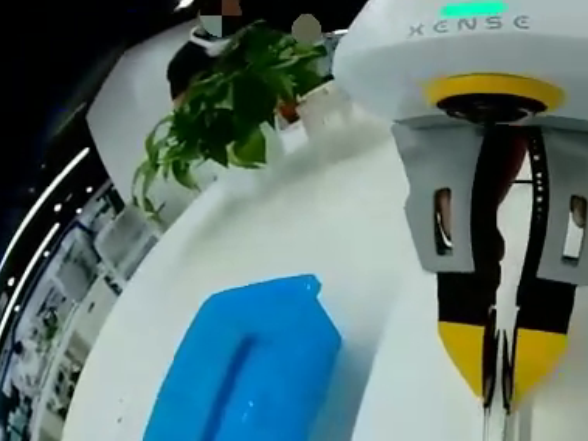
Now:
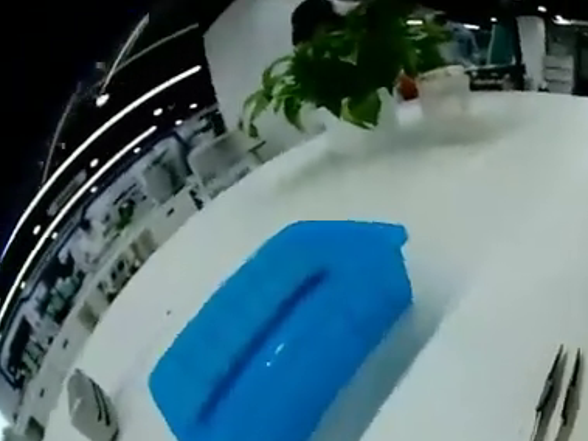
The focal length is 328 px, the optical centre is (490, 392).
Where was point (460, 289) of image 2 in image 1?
[384, 317]
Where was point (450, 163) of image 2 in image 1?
[346, 181]
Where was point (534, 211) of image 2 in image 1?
hidden
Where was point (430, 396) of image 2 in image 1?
[387, 436]
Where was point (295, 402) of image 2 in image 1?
out of view
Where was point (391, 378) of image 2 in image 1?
[346, 428]
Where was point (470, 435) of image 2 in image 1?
out of view
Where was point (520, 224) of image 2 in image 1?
hidden
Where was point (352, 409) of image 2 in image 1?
out of view
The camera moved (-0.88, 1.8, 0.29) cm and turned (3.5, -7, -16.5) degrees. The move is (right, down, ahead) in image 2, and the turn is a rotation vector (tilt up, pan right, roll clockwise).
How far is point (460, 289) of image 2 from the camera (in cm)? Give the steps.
In image 1: (384, 317)
Lens distortion: too large to triangulate
Depth by eye ≈ 21.4 cm
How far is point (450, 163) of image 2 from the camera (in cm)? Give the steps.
In image 1: (346, 181)
Lens distortion: too large to triangulate
Depth by eye ≈ 36.2 cm
